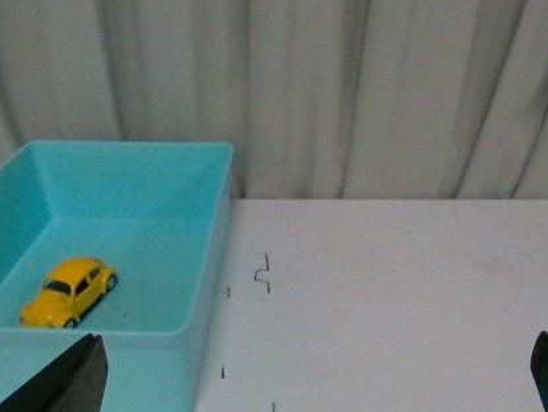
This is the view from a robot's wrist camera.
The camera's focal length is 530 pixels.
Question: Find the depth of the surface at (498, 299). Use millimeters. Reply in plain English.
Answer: Somewhere near 524 mm.

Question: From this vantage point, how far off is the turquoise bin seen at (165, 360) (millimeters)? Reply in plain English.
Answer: That's 331 mm.

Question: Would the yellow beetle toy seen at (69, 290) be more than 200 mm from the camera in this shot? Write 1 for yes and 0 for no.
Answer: 1

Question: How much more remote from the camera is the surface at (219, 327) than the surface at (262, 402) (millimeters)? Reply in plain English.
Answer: It's 74 mm farther away.

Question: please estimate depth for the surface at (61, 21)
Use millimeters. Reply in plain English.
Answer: Roughly 540 mm.

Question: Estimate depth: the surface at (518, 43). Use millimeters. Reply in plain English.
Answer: Roughly 566 mm from the viewpoint.

